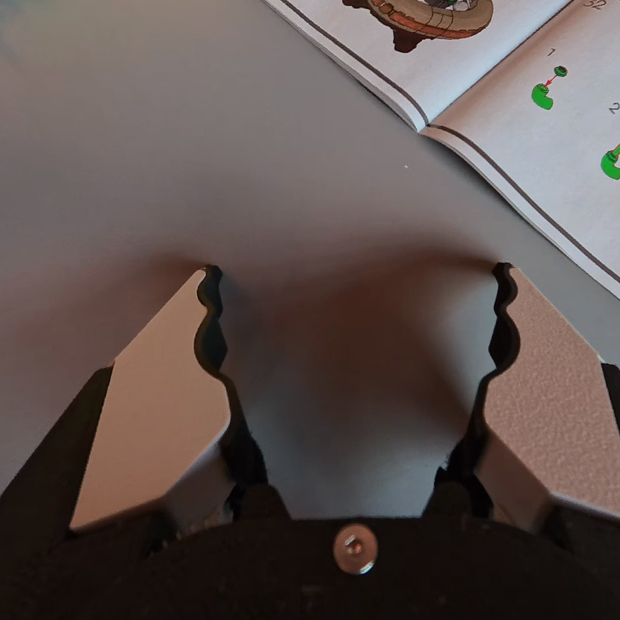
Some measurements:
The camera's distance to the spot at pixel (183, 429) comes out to 76 mm.
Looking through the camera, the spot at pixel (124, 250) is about 164 mm away.
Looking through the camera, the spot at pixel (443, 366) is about 136 mm away.
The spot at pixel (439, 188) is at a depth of 151 mm.
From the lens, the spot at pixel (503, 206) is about 145 mm away.
